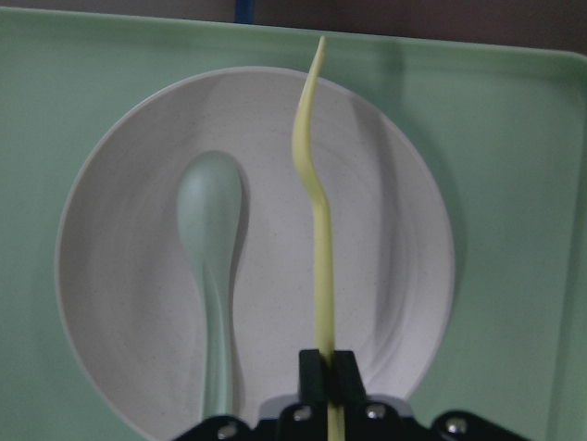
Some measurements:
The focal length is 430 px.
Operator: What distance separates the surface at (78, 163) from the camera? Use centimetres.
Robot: 24.9 centimetres
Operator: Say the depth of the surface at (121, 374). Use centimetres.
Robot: 22.6 centimetres
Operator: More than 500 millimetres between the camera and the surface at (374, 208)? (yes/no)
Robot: no
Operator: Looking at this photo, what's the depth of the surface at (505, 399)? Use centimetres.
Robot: 22.5 centimetres
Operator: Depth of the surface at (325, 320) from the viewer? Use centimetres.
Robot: 18.3 centimetres
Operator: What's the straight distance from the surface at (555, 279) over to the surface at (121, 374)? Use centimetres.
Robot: 23.4 centimetres
